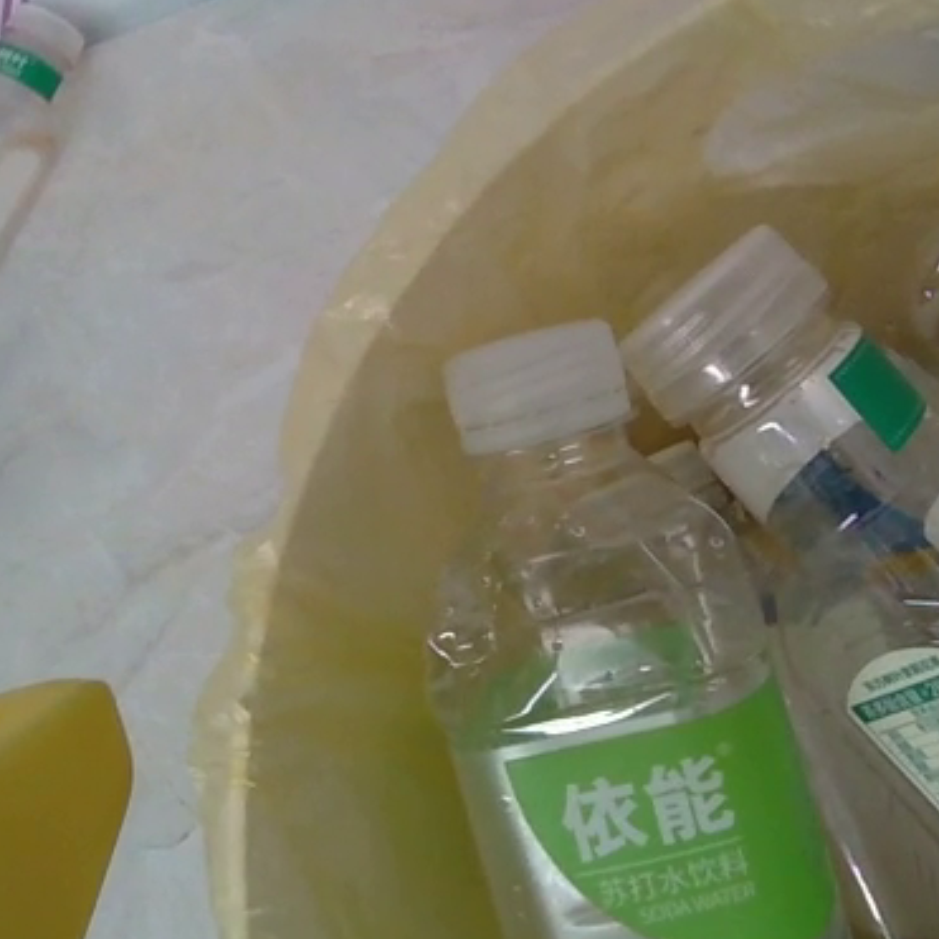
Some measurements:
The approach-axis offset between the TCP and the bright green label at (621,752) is 4.4 centimeters.
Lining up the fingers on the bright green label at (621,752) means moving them 0.6 centimeters to the right and 5.2 centimeters down.
